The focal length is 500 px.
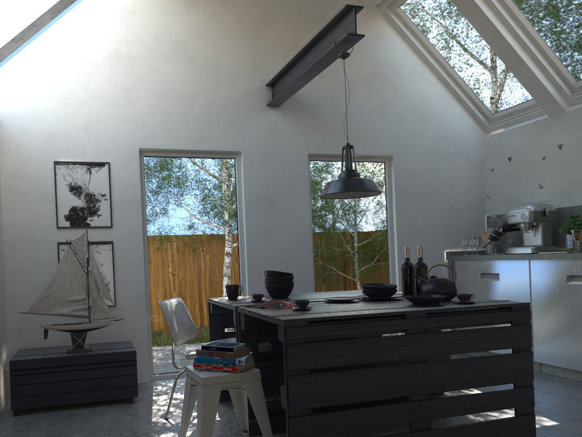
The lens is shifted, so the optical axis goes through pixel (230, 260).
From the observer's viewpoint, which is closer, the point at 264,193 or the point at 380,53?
the point at 264,193

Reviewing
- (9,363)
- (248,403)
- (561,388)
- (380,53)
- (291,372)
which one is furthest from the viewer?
(380,53)

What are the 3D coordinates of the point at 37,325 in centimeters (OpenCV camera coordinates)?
(-165, 55, 427)

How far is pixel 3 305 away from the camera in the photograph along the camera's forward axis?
4062mm

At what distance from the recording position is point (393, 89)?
5253 millimetres

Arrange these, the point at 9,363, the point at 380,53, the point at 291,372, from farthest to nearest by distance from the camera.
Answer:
the point at 380,53 → the point at 9,363 → the point at 291,372

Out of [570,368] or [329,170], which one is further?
[329,170]

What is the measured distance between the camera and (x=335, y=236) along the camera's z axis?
16.9 ft

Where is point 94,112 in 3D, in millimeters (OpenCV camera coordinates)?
(-1189, -1318, 4414)

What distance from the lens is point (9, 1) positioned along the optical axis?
330 centimetres

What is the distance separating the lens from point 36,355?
3.78 meters

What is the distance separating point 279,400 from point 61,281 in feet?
6.29

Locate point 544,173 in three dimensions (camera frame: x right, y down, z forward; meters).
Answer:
(3.08, -0.86, 4.85)

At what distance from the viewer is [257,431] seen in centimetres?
307

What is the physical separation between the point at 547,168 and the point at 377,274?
1900mm

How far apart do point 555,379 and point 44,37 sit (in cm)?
520

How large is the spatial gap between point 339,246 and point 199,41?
2.42 meters

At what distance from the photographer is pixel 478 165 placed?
555 centimetres

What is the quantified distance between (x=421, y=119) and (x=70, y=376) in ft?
14.3

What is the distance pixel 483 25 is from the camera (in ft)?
14.7

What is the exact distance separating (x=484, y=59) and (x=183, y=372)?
4.27m

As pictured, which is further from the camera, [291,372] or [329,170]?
[329,170]

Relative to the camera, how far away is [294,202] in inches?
194
